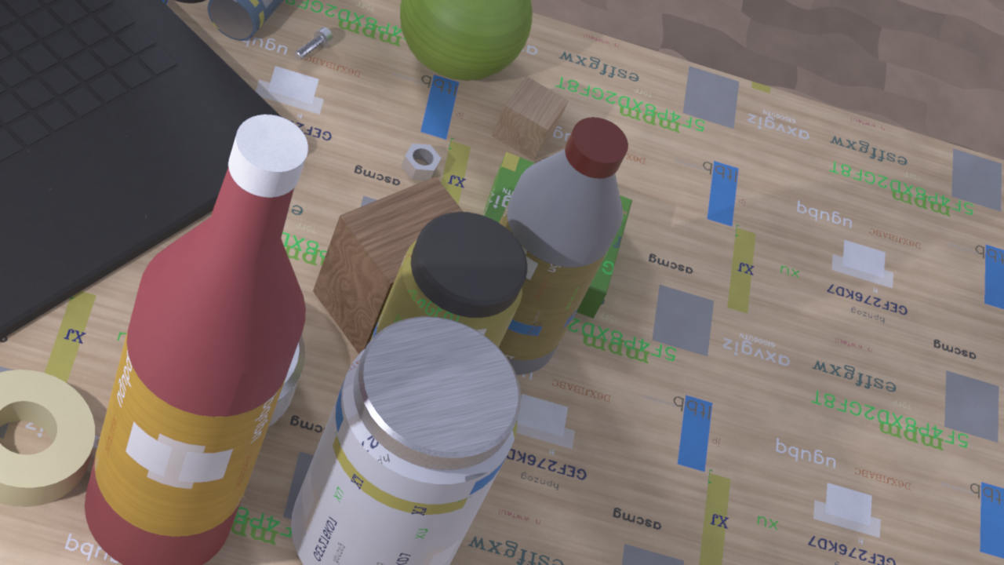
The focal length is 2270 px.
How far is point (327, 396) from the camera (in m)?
1.23
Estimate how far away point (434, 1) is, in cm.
134.3
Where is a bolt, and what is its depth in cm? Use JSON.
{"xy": [319, 40], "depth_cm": 137.2}
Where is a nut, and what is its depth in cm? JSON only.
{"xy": [423, 155], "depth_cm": 134.7}
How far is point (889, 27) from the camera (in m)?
2.50
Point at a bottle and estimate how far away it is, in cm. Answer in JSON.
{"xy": [202, 366], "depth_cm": 99.6}
